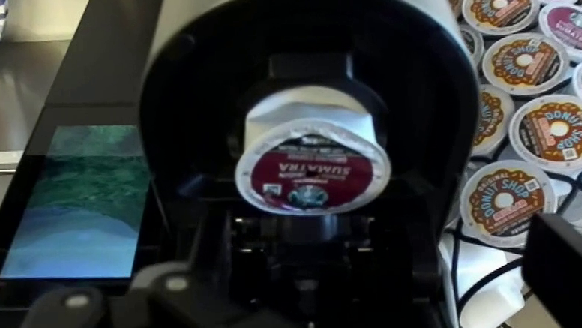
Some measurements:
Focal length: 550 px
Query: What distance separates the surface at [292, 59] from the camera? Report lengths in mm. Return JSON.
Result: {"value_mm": 174}
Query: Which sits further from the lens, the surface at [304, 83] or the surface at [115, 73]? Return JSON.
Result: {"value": "surface at [115, 73]"}
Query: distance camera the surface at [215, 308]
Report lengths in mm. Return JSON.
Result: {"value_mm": 104}
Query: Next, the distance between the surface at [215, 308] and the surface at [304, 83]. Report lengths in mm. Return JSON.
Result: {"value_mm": 91}
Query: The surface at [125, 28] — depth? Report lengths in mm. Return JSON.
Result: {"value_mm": 354}
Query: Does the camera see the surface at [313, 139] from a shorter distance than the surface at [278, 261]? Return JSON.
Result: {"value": true}
